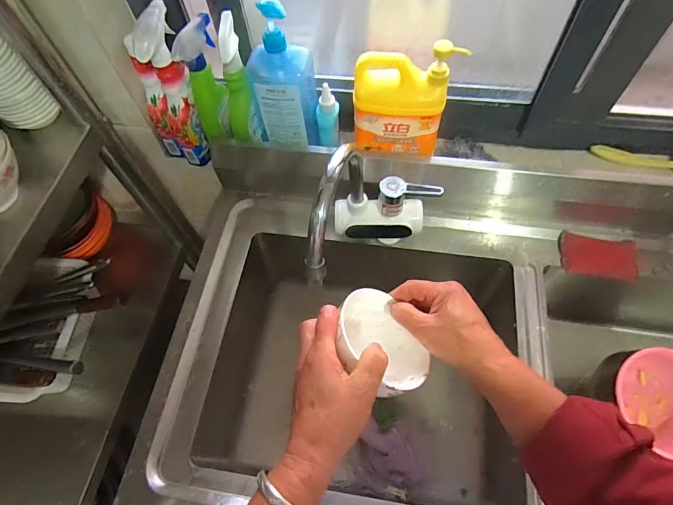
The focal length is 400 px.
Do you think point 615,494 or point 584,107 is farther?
point 584,107

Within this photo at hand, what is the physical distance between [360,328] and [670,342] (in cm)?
84.7

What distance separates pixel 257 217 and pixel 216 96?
229mm

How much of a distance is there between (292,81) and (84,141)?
14.03 inches

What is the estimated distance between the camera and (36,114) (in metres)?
0.640

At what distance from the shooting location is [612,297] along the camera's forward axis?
0.906 m

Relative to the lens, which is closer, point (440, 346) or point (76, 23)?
point (440, 346)

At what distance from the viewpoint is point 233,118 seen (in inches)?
28.40

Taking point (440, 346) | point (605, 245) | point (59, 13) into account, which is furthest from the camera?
point (605, 245)

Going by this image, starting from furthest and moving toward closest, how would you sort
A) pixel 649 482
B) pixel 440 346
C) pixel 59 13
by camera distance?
1. pixel 59 13
2. pixel 440 346
3. pixel 649 482

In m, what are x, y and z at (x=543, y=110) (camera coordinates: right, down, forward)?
(0.370, -0.254, 0.722)

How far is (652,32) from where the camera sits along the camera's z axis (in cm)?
63.3

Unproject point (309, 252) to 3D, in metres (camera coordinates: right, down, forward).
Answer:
(-0.033, 0.001, 0.497)

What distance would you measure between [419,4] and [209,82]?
1.255ft

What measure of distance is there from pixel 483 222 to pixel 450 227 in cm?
6.3

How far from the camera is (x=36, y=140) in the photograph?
67.5cm

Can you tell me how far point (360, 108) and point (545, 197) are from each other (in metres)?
0.365

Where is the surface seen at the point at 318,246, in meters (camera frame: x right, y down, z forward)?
(-0.022, -0.008, 0.490)

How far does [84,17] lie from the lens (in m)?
0.577

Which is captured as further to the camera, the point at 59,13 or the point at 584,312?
the point at 584,312

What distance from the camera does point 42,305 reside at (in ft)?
2.778

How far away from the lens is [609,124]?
735 millimetres

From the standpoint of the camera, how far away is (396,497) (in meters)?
0.743
